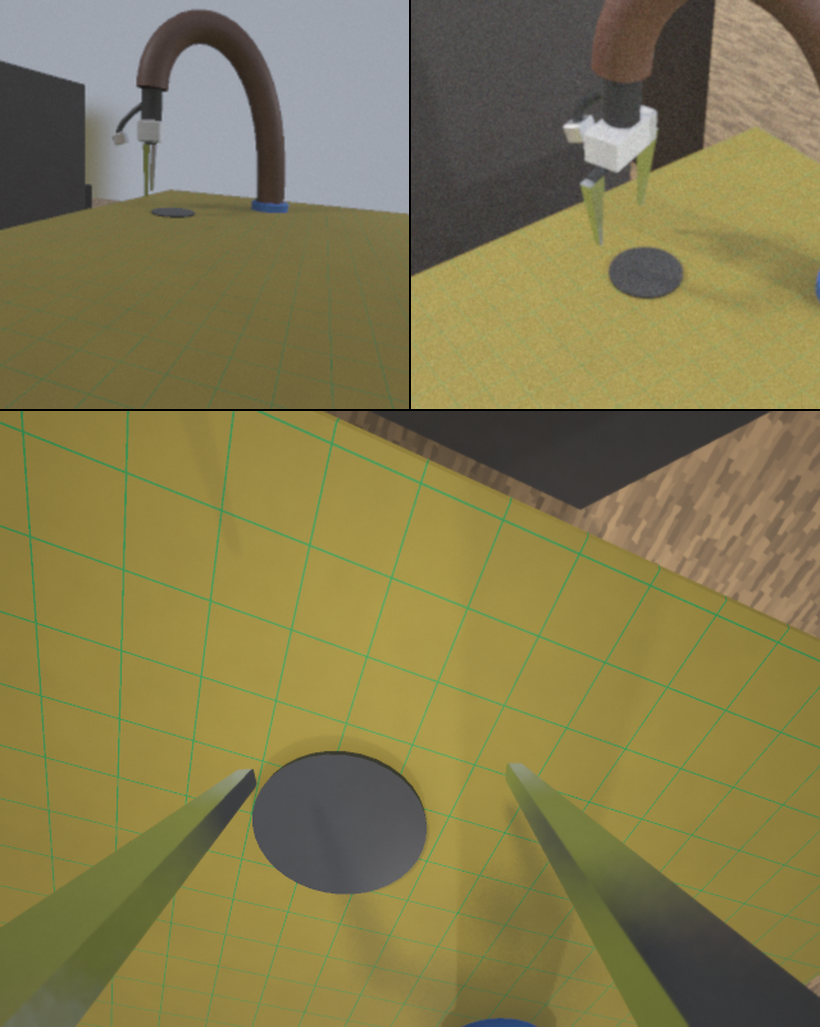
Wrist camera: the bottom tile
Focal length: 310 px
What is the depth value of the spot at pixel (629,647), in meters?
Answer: 0.137 m
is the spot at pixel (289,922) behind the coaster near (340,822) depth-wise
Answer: yep
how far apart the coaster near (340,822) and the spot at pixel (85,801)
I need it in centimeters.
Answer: 13.5 cm
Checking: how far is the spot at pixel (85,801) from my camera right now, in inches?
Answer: 6.4 in
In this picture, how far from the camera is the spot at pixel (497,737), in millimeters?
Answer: 152 mm
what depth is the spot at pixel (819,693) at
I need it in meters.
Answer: 0.146 m
